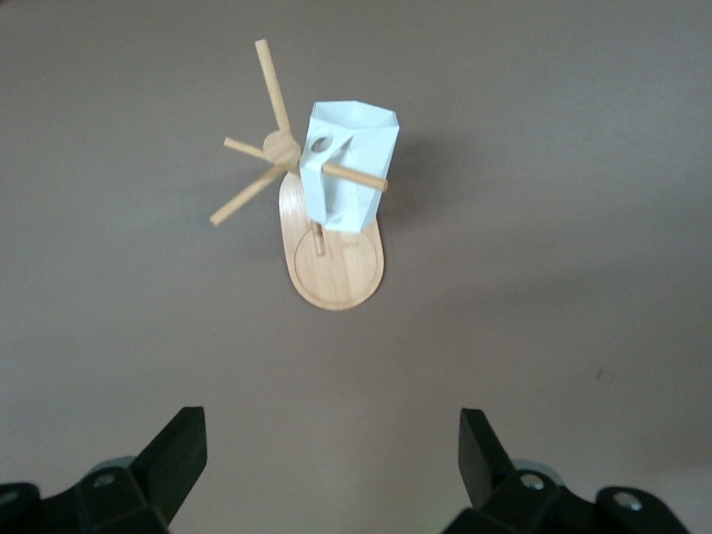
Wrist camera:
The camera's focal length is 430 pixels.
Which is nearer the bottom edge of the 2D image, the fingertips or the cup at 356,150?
The fingertips.
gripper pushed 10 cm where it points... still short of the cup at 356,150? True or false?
True.
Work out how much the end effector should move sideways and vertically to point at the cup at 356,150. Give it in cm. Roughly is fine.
right: 1 and up: 15
